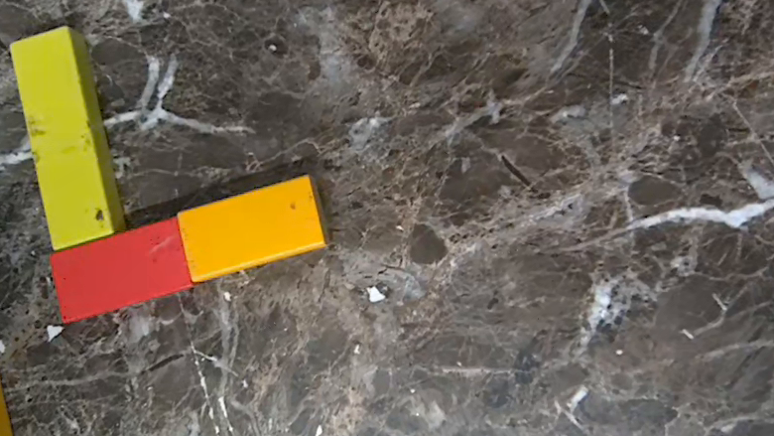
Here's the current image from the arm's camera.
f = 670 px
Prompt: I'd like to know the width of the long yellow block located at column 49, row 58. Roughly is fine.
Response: 3 cm

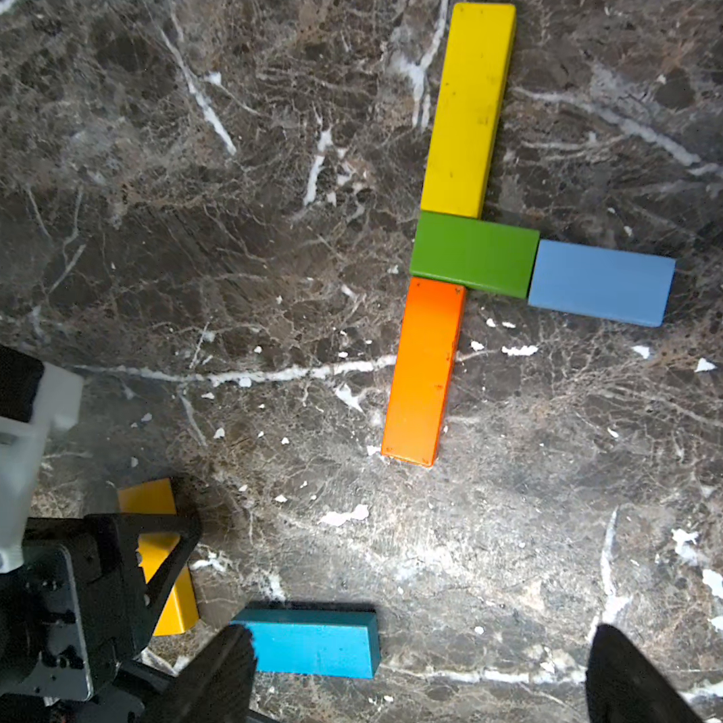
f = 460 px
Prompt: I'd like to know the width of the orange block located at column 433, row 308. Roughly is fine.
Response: 3 cm

